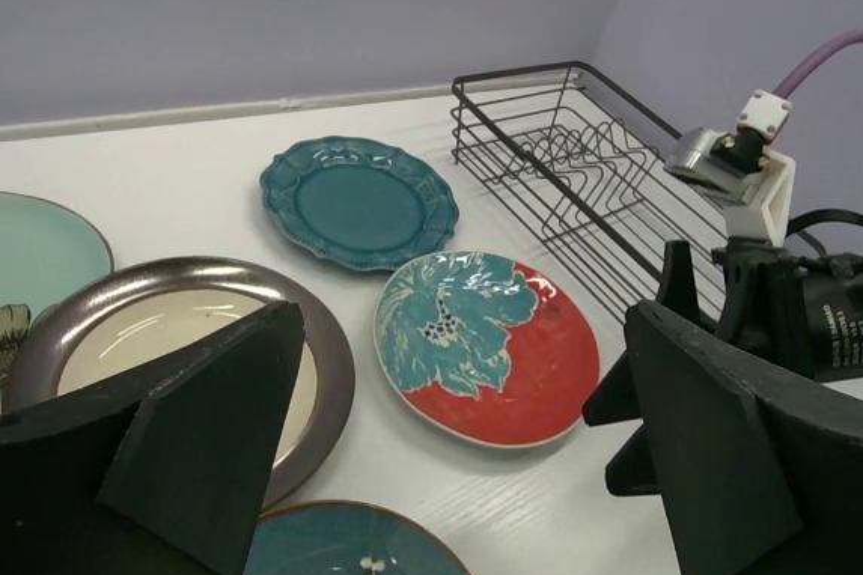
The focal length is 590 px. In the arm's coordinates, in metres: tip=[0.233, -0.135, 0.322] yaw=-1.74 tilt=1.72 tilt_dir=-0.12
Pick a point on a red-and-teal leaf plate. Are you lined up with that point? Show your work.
Red-and-teal leaf plate: pixel (485, 346)
Where the gripper would land if lowered vertically: below the picture
Gap right in the picture ≈ 0.099 m
Gap up in the picture ≈ 0.236 m
Picture right, in the arm's axes = (cos(yaw), sin(yaw)) = (cos(-1.74), sin(-1.74)) = (-0.168, -0.986)
Picture up, in the arm's axes = (-sin(yaw), cos(yaw)) = (0.986, -0.168)
Move = gap right * picture right + gap up * picture up = 0.099 * (-0.168, -0.986) + 0.236 * (0.986, -0.168) = (0.216, -0.137) m
New position = tip + move = (0.233, -0.135) + (0.216, -0.137) = (0.449, -0.272) m
Length of the move = sqrt(0.216^2 + (-0.137)^2) = 0.256 m
Lined up (within 0.02 m)? 0.256 >= 0.02, so no
